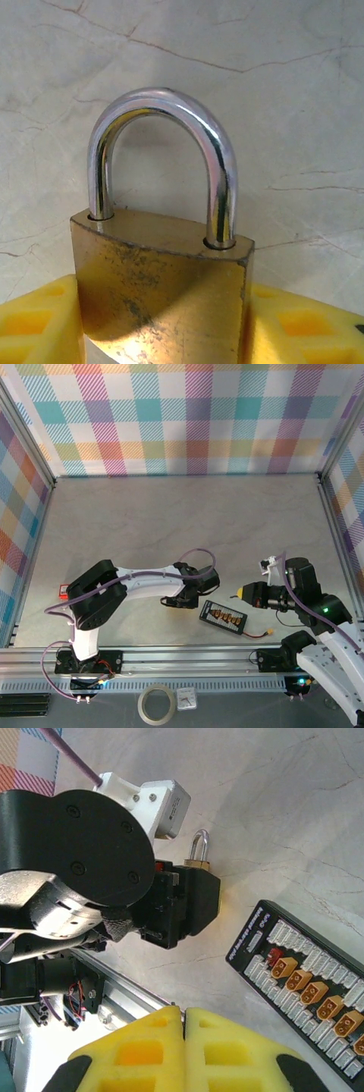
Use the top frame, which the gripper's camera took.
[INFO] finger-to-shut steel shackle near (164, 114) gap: 5.7 centimetres
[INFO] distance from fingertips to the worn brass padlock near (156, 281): 2.6 centimetres
